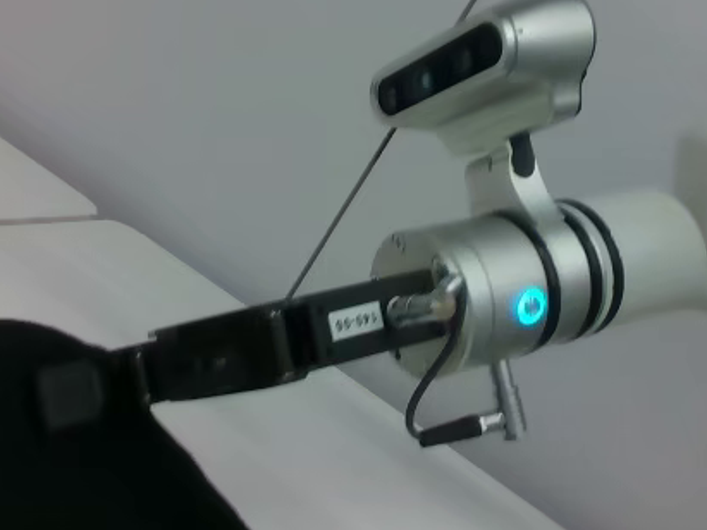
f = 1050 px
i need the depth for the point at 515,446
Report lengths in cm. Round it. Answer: 84 centimeters
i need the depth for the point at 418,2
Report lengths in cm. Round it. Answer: 83 centimeters
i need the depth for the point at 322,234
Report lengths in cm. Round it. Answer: 86 centimeters
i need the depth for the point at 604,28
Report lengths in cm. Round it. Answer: 81 centimeters
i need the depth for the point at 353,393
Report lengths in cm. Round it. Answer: 81 centimeters
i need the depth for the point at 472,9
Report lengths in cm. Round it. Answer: 82 centimeters
